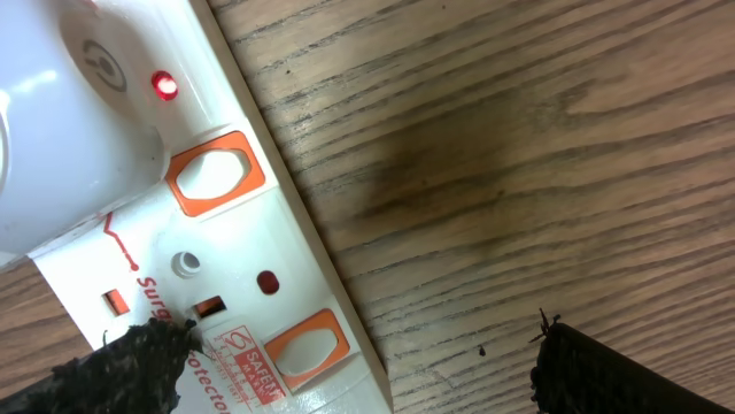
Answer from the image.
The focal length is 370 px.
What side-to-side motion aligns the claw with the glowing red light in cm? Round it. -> left 5 centimetres
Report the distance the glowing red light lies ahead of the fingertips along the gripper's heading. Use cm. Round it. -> 2 centimetres
